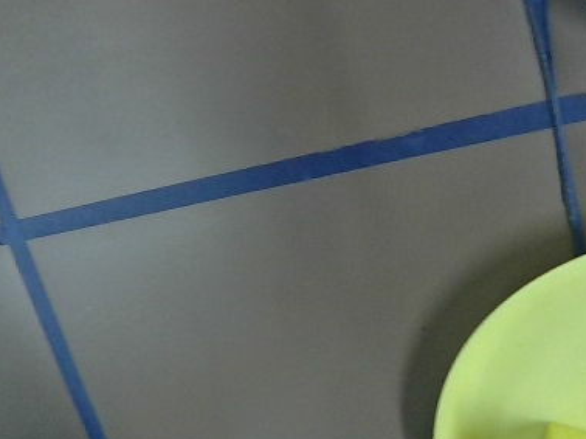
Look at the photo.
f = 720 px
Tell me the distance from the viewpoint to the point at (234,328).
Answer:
33.8 centimeters
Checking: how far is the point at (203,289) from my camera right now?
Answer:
33.5 centimeters
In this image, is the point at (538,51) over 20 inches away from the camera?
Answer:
no
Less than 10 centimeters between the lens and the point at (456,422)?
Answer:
no
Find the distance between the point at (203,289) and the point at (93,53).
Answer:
11.5 centimeters
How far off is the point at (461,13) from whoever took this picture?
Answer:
26.5 centimeters
